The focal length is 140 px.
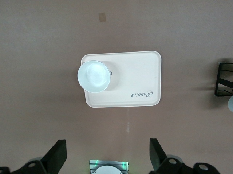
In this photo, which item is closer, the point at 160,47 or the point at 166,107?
the point at 160,47

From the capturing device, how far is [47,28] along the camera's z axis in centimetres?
52.7

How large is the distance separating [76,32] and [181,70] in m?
0.423

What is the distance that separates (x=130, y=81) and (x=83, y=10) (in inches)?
12.36

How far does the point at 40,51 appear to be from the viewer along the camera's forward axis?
1.814ft

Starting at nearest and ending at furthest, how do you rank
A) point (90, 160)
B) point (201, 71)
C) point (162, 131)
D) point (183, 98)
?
point (201, 71) < point (183, 98) < point (162, 131) < point (90, 160)

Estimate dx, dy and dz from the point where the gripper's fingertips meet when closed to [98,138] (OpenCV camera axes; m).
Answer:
(-0.080, 0.169, 0.487)

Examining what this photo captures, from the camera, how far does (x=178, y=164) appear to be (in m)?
0.101

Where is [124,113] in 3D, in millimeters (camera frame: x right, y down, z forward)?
(32, 107, 607)

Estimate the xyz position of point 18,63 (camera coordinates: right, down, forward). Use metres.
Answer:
(-0.407, -0.101, 0.573)

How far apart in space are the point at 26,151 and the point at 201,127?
0.834 metres

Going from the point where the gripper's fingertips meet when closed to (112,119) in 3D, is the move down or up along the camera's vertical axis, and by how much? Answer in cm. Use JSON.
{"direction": "down", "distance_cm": 7.5}

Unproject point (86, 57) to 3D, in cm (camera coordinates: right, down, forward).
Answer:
(-12.1, -12.0, 54.7)

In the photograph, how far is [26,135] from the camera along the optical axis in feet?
2.200

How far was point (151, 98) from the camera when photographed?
1.899ft

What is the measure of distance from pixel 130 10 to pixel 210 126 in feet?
1.890

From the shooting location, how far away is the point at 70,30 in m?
0.525

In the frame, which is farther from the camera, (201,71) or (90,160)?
(90,160)

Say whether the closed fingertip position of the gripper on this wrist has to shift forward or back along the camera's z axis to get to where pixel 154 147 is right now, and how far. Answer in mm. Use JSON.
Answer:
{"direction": "back", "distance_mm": 36}

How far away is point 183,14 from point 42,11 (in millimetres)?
504

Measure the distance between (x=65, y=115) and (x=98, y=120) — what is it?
0.146 metres

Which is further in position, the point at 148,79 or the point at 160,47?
the point at 148,79

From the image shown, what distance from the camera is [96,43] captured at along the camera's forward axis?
533 mm

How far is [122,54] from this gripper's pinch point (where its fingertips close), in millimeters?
421

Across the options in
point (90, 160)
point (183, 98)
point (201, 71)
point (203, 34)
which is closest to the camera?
point (203, 34)

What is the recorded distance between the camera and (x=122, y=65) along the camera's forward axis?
1.802 feet

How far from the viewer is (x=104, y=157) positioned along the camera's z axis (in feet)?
2.235
